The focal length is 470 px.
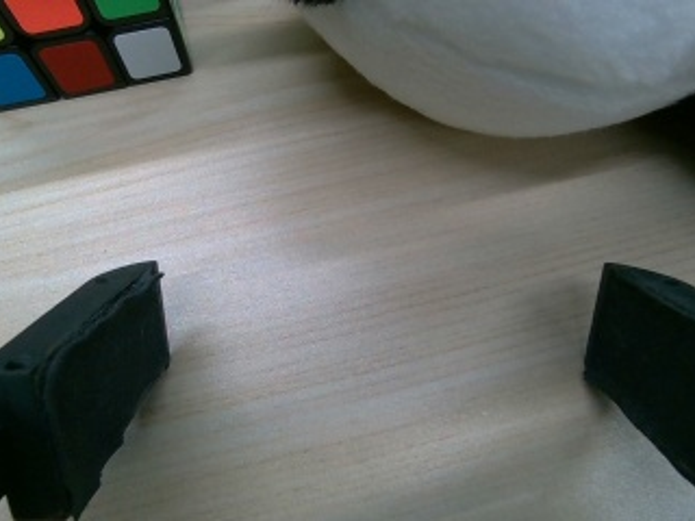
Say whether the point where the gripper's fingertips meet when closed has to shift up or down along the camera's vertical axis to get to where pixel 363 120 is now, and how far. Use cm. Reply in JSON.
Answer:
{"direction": "up", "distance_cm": 4.7}

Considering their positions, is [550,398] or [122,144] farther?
[122,144]

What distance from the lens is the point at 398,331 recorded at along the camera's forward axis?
0.10 m

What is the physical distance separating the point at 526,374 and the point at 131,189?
0.10 meters

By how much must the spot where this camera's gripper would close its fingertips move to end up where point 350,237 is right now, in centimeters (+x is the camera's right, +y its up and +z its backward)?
(-0.6, 1.3, -0.2)

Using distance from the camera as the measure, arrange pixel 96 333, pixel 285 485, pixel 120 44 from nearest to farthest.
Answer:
pixel 96 333, pixel 285 485, pixel 120 44

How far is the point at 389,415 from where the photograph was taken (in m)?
0.10

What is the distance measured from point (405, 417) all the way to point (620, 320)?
44 millimetres

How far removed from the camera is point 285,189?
0.12 meters

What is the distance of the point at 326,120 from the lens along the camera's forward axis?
132mm

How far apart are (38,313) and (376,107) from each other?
0.10m

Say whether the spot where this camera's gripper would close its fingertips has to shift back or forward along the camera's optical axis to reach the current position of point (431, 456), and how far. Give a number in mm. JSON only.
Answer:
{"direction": "back", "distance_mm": 20}

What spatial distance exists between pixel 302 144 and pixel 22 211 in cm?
7.3

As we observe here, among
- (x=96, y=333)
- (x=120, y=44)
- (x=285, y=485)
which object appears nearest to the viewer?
(x=96, y=333)

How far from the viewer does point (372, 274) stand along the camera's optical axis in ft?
0.36

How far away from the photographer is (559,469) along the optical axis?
9.4 cm

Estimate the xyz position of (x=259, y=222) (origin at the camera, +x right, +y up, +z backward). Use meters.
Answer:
(-0.022, 0.009, -0.116)

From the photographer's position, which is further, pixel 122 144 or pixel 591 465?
pixel 122 144

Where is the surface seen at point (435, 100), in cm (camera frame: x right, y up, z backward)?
(1.8, 3.3, -9.7)

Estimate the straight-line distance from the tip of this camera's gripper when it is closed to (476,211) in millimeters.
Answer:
33

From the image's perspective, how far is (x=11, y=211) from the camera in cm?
11.6

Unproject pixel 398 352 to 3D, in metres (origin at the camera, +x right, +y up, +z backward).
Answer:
(0.011, -0.020, -0.103)

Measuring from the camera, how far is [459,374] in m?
0.10

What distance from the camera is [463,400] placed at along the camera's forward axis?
3.90 inches

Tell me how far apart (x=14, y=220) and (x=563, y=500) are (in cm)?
13.9

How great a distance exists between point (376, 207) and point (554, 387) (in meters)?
0.06

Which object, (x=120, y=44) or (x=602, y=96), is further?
(x=120, y=44)
